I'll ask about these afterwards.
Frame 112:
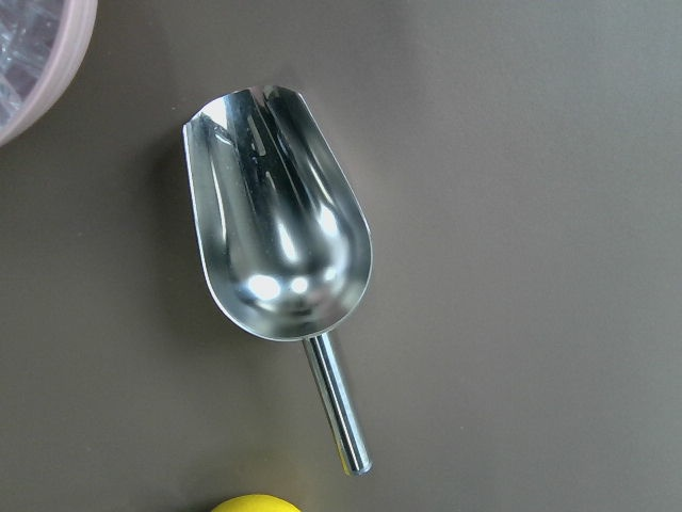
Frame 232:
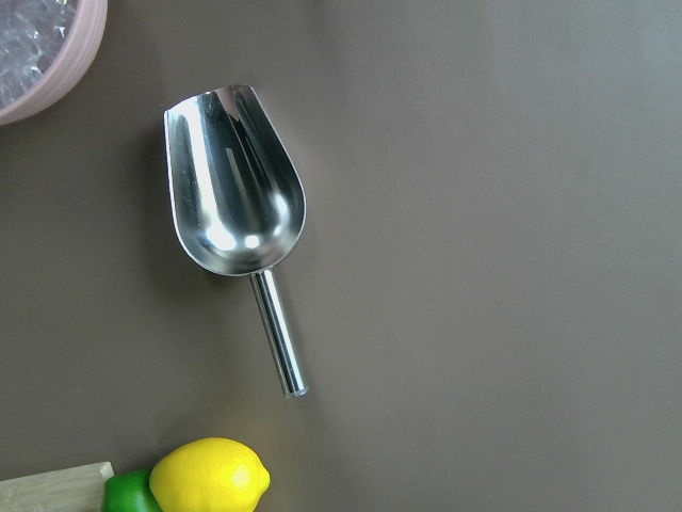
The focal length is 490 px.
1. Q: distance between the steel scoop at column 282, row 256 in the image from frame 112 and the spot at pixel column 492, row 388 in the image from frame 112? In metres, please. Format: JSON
{"estimate_m": 0.187}
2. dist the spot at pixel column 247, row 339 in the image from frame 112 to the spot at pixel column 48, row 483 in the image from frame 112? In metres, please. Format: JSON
{"estimate_m": 0.186}
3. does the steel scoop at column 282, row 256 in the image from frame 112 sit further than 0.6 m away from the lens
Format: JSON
{"estimate": false}
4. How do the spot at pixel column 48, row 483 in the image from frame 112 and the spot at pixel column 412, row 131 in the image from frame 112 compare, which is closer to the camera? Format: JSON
{"estimate": "spot at pixel column 412, row 131 in the image from frame 112"}
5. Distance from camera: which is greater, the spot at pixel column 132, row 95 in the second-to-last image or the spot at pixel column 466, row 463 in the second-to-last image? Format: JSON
{"estimate": "spot at pixel column 466, row 463 in the second-to-last image"}
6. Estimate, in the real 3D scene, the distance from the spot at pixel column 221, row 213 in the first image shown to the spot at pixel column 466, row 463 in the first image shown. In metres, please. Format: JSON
{"estimate_m": 0.265}
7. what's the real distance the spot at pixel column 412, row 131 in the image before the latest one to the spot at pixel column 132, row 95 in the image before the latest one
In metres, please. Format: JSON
{"estimate_m": 0.168}
